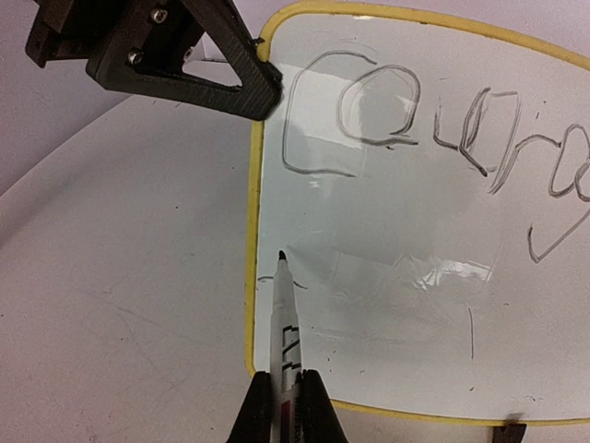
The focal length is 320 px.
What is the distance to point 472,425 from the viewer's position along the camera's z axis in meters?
0.166

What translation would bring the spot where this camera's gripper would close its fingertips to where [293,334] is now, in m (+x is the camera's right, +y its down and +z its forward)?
(0.000, -0.014, 0.007)

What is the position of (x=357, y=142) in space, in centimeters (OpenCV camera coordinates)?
(2.8, -3.2, 12.4)

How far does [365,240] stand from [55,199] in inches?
16.73

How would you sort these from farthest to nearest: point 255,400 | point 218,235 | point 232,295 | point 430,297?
point 218,235 > point 232,295 > point 430,297 > point 255,400

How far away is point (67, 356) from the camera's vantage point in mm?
216

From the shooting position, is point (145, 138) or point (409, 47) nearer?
point (409, 47)

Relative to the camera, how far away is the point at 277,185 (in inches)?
5.48

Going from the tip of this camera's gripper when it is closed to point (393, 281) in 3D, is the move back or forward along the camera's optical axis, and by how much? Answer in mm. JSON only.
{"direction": "forward", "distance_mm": 45}

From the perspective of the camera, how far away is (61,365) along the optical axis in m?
0.209

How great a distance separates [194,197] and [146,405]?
0.730ft

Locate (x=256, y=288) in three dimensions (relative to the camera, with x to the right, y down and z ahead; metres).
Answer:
(-0.016, 0.034, 0.161)

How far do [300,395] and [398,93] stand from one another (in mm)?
111

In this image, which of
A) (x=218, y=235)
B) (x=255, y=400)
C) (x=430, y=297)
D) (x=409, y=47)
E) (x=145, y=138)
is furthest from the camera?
(x=145, y=138)

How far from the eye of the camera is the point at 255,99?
0.124 m

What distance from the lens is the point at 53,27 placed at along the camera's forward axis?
87 millimetres

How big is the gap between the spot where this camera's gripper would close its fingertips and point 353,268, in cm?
6.3

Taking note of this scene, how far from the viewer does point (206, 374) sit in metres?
0.211

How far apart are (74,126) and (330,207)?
59.3 cm

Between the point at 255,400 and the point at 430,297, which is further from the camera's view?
the point at 430,297

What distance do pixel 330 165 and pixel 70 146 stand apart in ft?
1.744

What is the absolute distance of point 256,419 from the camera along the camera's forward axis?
0.066 metres

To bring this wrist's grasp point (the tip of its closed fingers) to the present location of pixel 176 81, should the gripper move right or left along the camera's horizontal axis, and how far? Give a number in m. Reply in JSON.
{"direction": "left", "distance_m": 0.049}

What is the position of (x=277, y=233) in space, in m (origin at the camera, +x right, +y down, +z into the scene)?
(-0.005, 0.005, 0.147)

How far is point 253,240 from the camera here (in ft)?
0.497

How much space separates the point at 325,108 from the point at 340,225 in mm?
50
